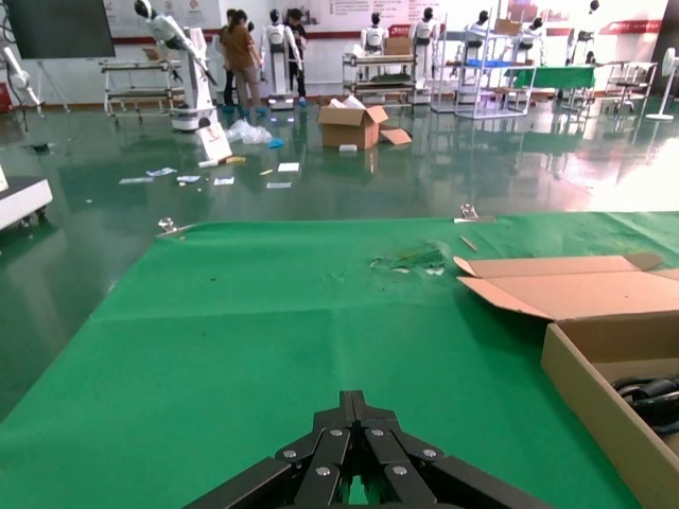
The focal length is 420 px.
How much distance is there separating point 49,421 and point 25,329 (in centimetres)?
157.8

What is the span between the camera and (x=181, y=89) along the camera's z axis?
15.936 feet

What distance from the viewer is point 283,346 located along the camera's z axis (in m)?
0.47

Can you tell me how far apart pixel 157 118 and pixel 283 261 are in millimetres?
5177

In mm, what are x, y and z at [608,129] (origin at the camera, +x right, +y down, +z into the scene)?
(2869, -1294, 4346)

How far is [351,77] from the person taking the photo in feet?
17.18

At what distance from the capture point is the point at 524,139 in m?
4.06

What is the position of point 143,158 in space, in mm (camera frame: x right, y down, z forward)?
(-1718, -837, 3688)

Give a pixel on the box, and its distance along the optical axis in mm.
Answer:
(599, 387), 332 mm

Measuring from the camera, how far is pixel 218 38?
4.88 meters

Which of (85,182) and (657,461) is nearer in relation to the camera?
(657,461)

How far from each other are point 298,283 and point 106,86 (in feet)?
18.50

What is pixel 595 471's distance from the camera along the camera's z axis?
1.056ft

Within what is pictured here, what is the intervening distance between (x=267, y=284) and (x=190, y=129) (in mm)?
4398

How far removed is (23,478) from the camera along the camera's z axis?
0.33 metres

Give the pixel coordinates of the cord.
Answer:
[649,391]

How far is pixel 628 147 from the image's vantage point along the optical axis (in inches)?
148.79

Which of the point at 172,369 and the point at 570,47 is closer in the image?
the point at 172,369

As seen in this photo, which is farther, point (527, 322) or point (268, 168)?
point (268, 168)
